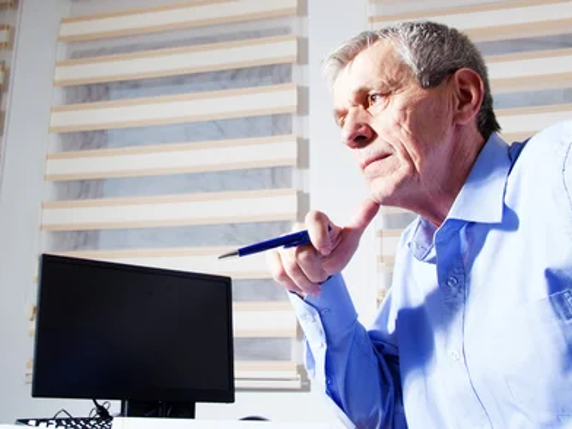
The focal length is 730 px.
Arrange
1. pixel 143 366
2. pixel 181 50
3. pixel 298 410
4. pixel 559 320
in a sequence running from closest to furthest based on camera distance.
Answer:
pixel 559 320 < pixel 143 366 < pixel 298 410 < pixel 181 50

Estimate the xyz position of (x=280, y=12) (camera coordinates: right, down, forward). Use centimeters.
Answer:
(-2, -70, 250)

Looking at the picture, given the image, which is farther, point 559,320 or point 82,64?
point 82,64

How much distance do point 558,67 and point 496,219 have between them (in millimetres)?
1534

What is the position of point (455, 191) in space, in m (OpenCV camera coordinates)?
(0.24, -0.03, 1.05)

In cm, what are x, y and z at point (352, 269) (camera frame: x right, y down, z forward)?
(20, 17, 222)

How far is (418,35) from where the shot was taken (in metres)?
1.05

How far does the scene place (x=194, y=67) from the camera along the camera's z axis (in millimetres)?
2524

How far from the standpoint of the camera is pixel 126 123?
2.52 metres

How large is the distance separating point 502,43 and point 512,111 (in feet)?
0.84

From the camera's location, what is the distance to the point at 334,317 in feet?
3.34

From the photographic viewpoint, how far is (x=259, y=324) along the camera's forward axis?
7.31 ft

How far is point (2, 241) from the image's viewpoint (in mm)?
2501

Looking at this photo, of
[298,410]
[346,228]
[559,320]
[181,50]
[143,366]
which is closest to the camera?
[559,320]

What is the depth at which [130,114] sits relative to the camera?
253 cm

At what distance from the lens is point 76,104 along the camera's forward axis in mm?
2584

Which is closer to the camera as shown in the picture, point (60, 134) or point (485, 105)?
point (485, 105)

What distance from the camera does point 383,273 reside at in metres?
2.20

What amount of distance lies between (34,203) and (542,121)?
169cm

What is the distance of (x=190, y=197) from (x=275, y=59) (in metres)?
0.55

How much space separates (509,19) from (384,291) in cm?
95

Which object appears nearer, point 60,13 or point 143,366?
point 143,366

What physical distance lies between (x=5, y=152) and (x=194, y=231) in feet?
2.67
